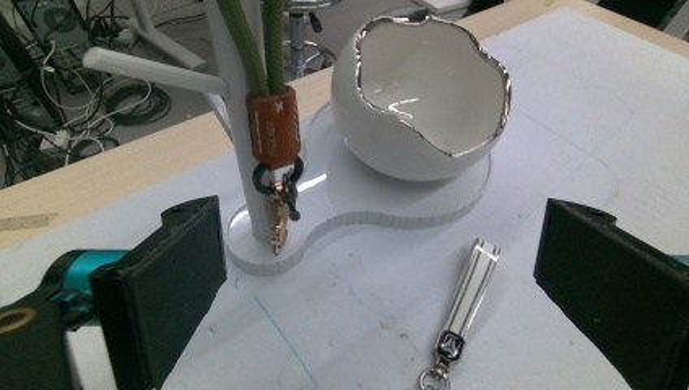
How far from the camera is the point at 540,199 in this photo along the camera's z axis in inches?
12.06

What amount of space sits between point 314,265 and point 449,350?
0.336 ft

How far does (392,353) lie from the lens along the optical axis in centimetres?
21.7

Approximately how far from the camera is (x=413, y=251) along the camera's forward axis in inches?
10.38

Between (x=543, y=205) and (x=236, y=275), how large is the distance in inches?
10.12

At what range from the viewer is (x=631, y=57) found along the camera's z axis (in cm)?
48.4

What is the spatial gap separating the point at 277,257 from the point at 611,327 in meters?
0.19

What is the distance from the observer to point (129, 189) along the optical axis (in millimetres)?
303

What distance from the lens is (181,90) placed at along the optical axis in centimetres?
137.3

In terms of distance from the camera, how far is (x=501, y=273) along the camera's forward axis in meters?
0.26

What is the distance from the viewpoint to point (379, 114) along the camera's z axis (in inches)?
8.83

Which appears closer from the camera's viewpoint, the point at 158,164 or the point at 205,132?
the point at 158,164

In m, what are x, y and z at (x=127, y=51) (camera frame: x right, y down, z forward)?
(-0.922, -0.610, 1.485)

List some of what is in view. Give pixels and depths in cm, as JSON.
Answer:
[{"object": "brown leather tag", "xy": [273, 129], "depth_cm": 15.2}, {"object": "white post", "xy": [244, 174], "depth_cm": 19.5}, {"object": "silver keychain", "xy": [467, 293], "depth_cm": 23.0}, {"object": "white flat stand", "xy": [366, 220], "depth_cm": 27.3}]

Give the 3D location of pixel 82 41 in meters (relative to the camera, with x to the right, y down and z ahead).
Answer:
(-0.907, -0.530, 1.207)

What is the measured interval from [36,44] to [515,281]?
152.9cm

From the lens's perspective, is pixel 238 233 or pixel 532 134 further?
pixel 532 134

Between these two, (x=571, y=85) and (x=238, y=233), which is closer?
(x=238, y=233)
